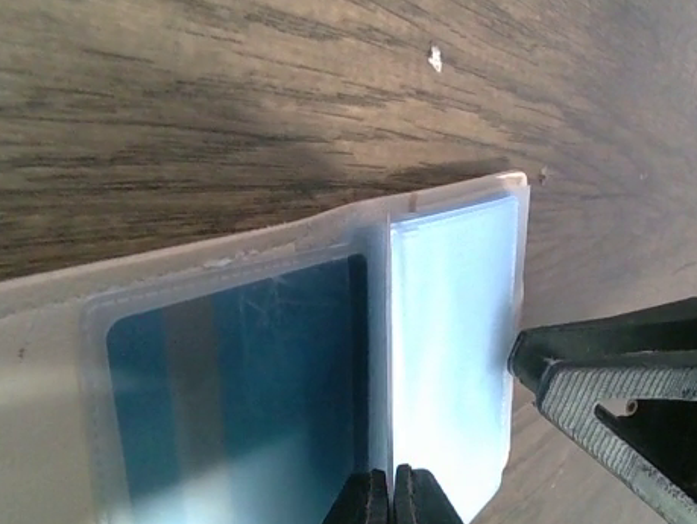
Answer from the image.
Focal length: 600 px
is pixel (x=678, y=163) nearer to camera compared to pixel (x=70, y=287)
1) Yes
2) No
2
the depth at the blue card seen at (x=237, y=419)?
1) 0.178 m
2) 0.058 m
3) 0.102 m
3
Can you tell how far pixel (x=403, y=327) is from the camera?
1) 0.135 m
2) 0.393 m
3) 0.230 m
1
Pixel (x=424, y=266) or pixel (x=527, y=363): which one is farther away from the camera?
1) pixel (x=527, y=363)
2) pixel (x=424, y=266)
1
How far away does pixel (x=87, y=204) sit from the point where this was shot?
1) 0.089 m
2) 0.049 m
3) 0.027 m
1
